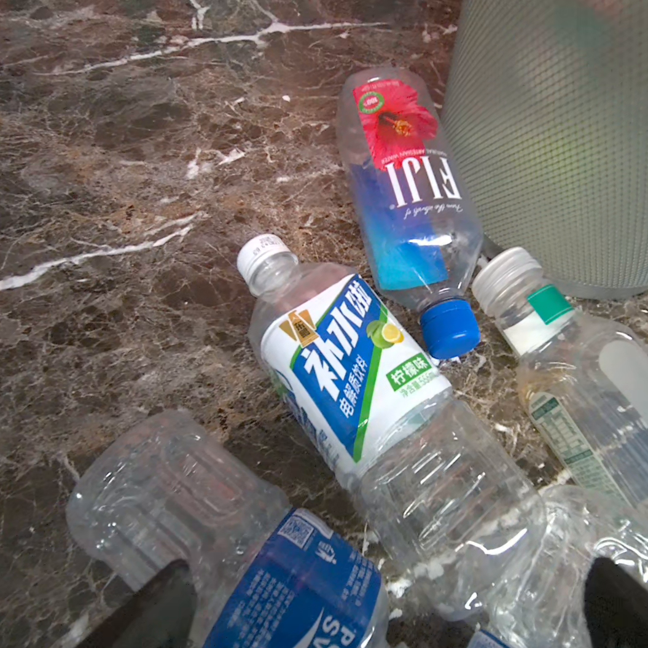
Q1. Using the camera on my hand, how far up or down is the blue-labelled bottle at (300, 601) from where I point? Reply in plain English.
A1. Aligning the fingers with the blue-labelled bottle at (300, 601), as seen in the wrist camera, takes a vertical move of 56 mm down.

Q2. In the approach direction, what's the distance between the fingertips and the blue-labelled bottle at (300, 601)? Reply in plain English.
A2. To be level with the blue-labelled bottle at (300, 601), the gripper must still advance 33 mm.

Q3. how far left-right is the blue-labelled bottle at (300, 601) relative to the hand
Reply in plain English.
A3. Measured left/right from the fingertips, the blue-labelled bottle at (300, 601) sits 29 mm to the left.

